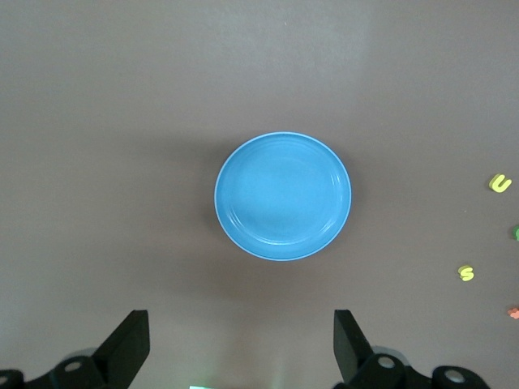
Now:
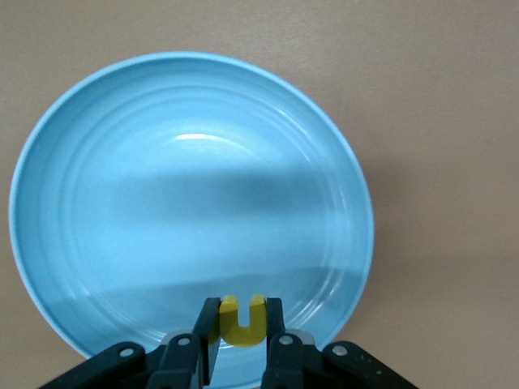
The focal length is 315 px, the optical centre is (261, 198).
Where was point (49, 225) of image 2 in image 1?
[226, 181]
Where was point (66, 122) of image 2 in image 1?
[248, 145]
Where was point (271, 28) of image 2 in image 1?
[330, 126]
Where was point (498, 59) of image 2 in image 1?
[410, 156]
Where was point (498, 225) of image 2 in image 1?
[397, 218]
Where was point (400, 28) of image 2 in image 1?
[377, 137]
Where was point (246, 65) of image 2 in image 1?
[320, 143]
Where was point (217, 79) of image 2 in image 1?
[307, 143]
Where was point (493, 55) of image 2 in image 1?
[408, 155]
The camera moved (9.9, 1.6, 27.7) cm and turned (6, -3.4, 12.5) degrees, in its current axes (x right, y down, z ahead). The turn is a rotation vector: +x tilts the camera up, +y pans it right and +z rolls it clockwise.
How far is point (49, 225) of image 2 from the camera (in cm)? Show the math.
Same point in image 1: (226, 181)
Lens distortion: small
Corrected for the turn = (226, 181) rotated by (-6, 3.4, -12.5) degrees = (245, 220)
Parallax in x = 245 - 49 = 196 px
Pixels from centre = 245 - 261 = -16 px
Depth = (focal length × move right - pixels from centre × move ahead) / parallax = (315 × 9.9 - (-16) × 27.7) / 196 = (3118.5 - (-443.2)) / 196 = 3561.7 / 196 = 18.2 cm
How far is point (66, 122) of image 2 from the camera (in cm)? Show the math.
Same point in image 1: (248, 145)
Lens distortion: small
Corrected for the turn = (248, 145) rotated by (-6, 3.4, -12.5) degrees = (259, 180)
Parallax in x = 259 - 66 = 193 px
Pixels from centre = 259 - 261 = -2 px
Depth = (focal length × move right - pixels from centre × move ahead) / parallax = (315 × 9.9 - (-2) × 27.7) / 193 = (3118.5 - (-55.4)) / 193 = 3173.9 / 193 = 16.4 cm
